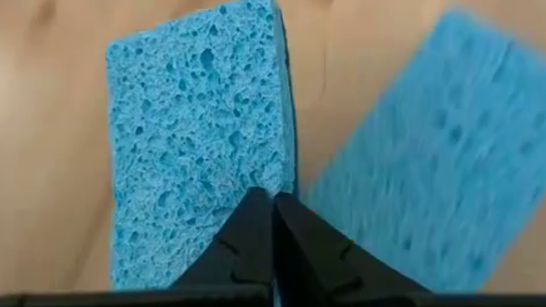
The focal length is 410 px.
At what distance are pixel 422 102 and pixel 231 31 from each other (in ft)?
0.260

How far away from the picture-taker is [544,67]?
155 millimetres

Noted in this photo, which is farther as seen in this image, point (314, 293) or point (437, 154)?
point (437, 154)

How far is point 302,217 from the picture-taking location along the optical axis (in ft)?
0.290

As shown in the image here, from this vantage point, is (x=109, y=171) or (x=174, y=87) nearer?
(x=174, y=87)

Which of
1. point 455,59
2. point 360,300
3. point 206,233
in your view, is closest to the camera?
point 360,300

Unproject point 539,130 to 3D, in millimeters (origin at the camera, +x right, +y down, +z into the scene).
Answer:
(94, -8, 151)

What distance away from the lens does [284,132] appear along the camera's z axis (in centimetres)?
11.4

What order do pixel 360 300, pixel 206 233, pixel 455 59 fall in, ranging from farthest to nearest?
1. pixel 455 59
2. pixel 206 233
3. pixel 360 300

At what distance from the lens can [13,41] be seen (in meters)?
0.184

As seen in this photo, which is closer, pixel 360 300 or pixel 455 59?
pixel 360 300

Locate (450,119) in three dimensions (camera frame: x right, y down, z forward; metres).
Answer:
(0.065, -0.013, 0.154)

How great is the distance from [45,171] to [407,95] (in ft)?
0.509

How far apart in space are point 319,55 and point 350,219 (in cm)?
7.2

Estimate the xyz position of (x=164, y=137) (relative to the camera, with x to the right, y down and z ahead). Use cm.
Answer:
(-3.4, -0.5, 12.2)

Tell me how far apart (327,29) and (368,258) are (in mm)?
131

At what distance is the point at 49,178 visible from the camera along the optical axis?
17.1cm

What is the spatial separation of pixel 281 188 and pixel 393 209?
0.059 m

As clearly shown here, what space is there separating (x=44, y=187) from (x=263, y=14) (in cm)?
12.4

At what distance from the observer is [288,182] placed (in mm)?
112

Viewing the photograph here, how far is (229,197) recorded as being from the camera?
0.372 ft

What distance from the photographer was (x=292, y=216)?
0.291 ft

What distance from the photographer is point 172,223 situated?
0.118 meters
